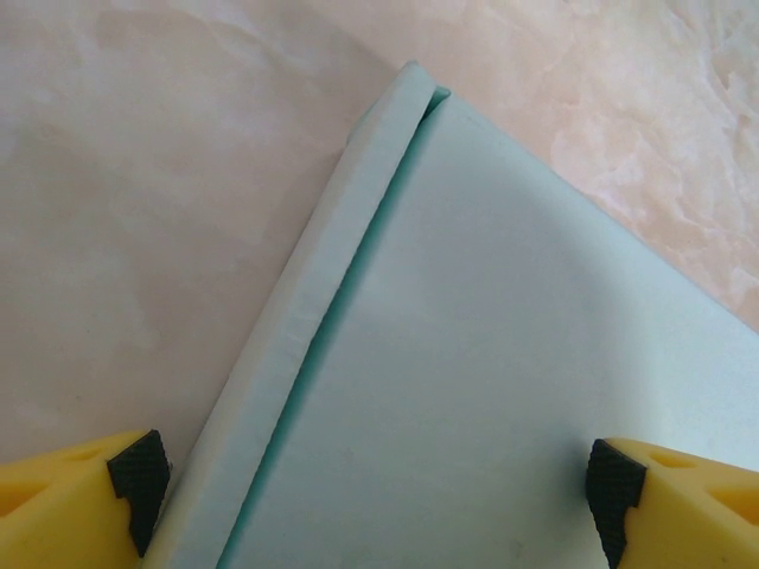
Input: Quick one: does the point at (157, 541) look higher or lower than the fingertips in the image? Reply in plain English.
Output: In the image, the point at (157, 541) appears lower than the fingertips.
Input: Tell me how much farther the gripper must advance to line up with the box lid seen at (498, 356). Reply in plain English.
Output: Looking down the gripper's axis, the fingertips are behind the box lid seen at (498, 356) by 0.8 cm.
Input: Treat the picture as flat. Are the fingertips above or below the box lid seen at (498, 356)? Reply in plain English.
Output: The fingertips appear below the box lid seen at (498, 356) in the picture.
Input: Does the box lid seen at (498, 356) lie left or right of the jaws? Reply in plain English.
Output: The box lid seen at (498, 356) is positioned to the gripper's right.
